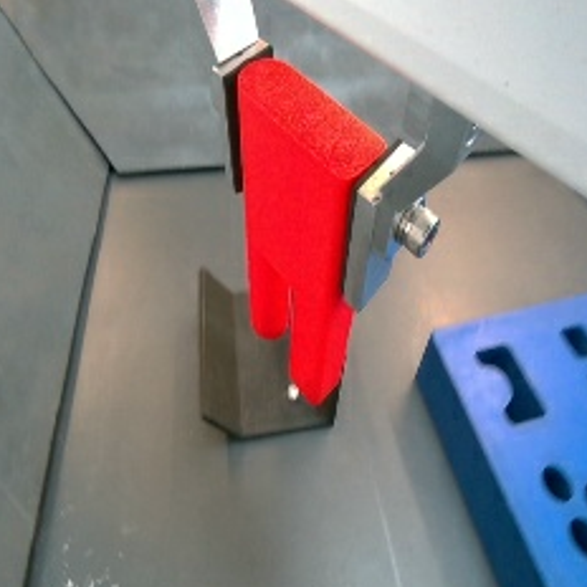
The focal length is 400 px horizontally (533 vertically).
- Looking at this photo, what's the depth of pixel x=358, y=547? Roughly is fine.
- roughly 0.28 m
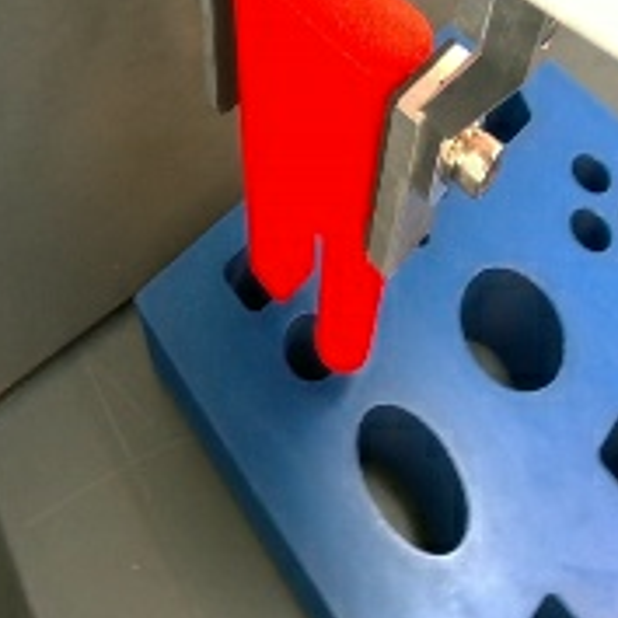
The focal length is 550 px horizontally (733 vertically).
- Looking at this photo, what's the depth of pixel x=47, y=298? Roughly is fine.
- roughly 0.24 m
